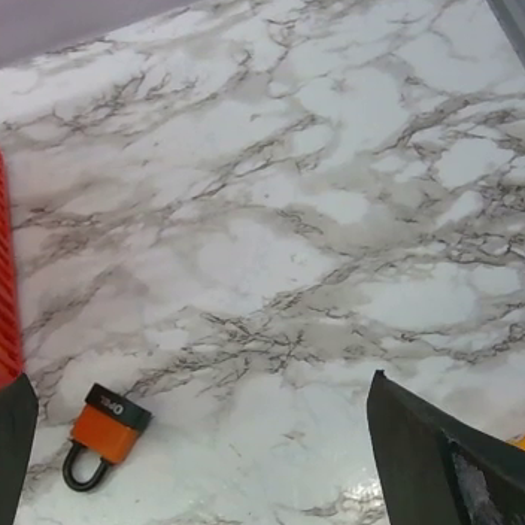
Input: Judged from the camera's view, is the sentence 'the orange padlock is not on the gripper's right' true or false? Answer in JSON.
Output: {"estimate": "true"}
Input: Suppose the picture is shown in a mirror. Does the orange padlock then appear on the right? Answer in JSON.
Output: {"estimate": "yes"}
